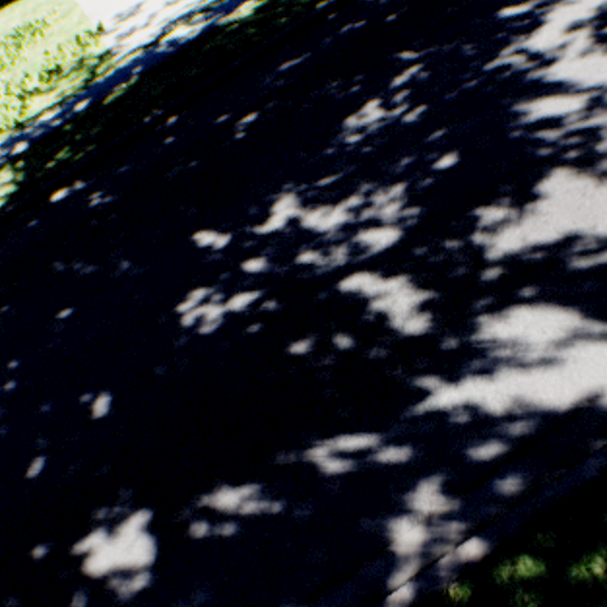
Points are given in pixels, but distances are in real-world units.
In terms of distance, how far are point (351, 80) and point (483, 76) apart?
6.50 feet

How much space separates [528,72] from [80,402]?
5.60 m

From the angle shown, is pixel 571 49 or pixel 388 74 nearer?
pixel 571 49

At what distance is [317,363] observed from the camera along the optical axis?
16.8 ft

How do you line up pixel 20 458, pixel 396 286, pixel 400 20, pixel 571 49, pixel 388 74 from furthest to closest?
pixel 400 20
pixel 388 74
pixel 571 49
pixel 20 458
pixel 396 286

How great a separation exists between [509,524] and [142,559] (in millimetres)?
2729

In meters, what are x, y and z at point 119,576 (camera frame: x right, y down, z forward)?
(-1.31, 2.00, 4.51)

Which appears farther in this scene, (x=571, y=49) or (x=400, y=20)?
(x=400, y=20)

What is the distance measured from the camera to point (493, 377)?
4.16m

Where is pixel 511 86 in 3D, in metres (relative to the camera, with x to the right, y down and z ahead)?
(2.21, -2.20, 6.73)

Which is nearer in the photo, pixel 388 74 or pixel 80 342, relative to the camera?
pixel 80 342

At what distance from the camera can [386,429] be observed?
14.1ft

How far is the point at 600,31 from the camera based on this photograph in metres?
6.67

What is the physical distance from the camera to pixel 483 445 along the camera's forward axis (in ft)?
12.5

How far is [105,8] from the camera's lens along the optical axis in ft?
57.5

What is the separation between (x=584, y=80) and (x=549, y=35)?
116cm

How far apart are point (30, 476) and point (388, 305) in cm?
353

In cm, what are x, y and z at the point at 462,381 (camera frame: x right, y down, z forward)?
(114, 56, 427)

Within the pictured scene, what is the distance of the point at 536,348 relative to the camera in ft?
13.6

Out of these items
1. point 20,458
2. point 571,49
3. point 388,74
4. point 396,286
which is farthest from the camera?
point 388,74

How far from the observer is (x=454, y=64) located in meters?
7.61

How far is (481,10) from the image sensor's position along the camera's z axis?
8.28 m

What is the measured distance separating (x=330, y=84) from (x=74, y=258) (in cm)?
392
